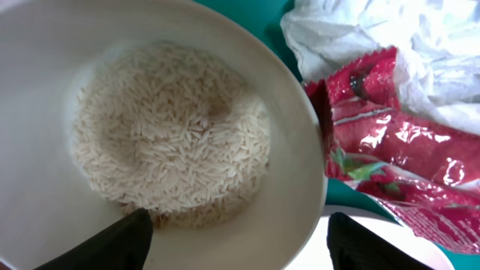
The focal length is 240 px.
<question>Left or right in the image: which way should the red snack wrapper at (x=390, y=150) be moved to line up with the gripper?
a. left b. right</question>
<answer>a</answer>
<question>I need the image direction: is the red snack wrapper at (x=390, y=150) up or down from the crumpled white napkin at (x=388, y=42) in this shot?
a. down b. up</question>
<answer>a</answer>
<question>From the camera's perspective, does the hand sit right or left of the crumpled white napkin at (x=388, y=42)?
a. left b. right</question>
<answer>a</answer>
